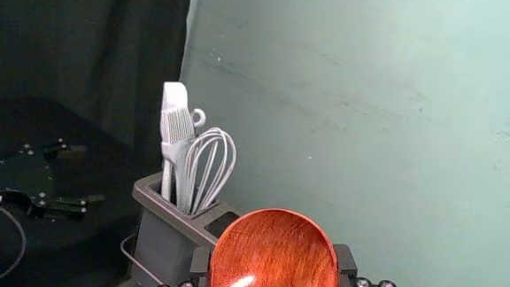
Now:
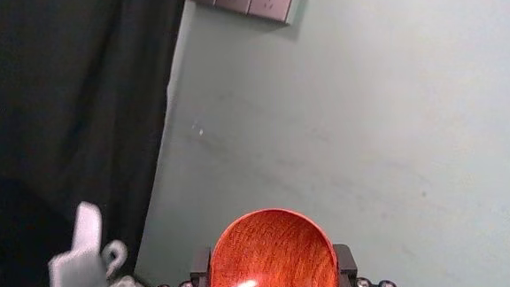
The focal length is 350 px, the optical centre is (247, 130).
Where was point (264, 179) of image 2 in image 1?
[278, 100]
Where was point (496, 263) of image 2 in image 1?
[475, 165]
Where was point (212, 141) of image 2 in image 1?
[230, 67]
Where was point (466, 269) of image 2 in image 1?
[450, 172]
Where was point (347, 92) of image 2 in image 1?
[358, 19]
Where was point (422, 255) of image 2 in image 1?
[415, 162]
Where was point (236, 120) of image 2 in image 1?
[253, 47]
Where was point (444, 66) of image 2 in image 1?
out of view
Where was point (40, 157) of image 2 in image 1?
[73, 79]
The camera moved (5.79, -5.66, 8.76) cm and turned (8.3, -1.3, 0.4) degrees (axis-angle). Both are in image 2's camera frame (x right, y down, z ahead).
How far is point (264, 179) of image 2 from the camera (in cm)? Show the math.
In image 1: (278, 100)
Lens distortion: small
With the camera's turn undone = (278, 100) rotated by (-8.3, 1.3, -0.4) degrees = (286, 151)
Parallax in y = 151 − 179 = -28 px
Pixels from centre = 151 − 130 = 21 px
Depth = (focal length × move down − pixels from centre × move ahead) ÷ parallax = (350 × (-5.66) − 21 × 8.76) ÷ (-28) = (-1981 − 183.96) ÷ (-28) = -2164.96 ÷ (-28) = 77.3 cm
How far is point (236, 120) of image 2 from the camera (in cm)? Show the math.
In image 1: (253, 47)
Lens distortion: small
With the camera's turn undone = (253, 47) rotated by (-8.3, 1.3, -0.4) degrees = (260, 99)
Parallax in x = 260 − 236 = 24 px
Pixels from centre = 260 − 247 = 13 px
Depth = (focal length × move right − pixels from centre × move ahead) ÷ parallax = (350 × 5.79 − 13 × 8.76) ÷ 24 = (2026.5 − 113.88) ÷ 24 = 1912.62 ÷ 24 = 79.7 cm
